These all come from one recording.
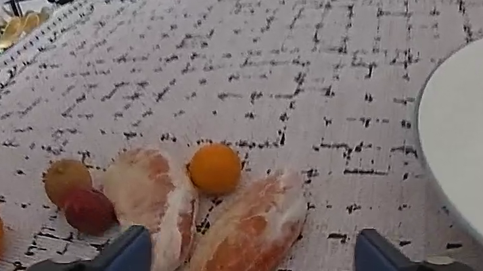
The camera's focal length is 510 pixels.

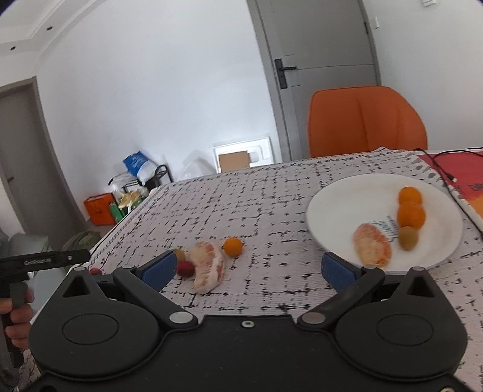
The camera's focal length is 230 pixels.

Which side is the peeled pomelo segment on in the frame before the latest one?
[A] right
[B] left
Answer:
B
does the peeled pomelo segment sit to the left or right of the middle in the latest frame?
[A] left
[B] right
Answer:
B
